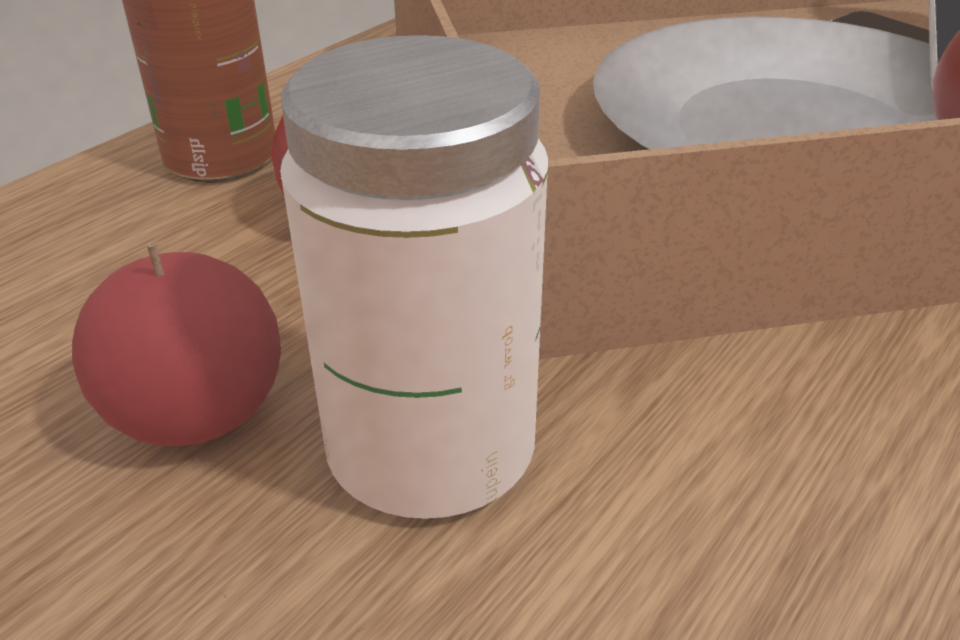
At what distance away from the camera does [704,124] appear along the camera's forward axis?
0.437m

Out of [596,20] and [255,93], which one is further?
[596,20]

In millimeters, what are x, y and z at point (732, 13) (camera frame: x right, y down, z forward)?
(159, -193, 568)

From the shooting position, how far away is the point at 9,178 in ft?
5.736

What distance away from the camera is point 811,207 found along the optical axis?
11.59 inches

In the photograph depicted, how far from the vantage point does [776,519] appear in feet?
0.842

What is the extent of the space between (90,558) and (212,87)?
209mm

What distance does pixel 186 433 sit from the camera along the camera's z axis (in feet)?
0.847

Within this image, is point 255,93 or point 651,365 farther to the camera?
point 255,93

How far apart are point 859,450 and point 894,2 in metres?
0.419

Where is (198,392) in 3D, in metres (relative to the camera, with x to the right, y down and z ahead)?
(-0.078, 0.020, 0.250)

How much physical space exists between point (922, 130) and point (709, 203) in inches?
2.79

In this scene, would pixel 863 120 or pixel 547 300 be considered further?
pixel 863 120

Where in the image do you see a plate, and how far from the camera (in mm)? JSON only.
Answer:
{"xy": [761, 80], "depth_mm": 478}

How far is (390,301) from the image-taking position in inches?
8.01

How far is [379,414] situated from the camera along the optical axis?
227 mm

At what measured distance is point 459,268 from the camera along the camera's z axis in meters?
0.200

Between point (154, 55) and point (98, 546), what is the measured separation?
8.32 inches
